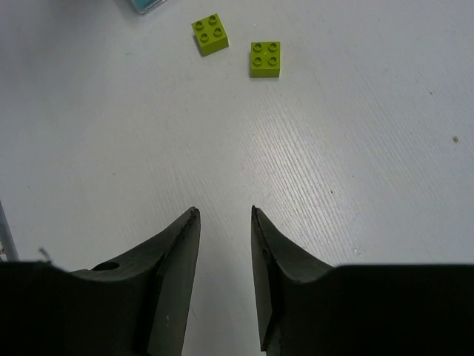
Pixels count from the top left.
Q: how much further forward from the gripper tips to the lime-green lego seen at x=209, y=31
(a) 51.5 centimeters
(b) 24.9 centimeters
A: b
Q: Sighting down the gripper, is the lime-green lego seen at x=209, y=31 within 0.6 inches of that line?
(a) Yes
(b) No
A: b
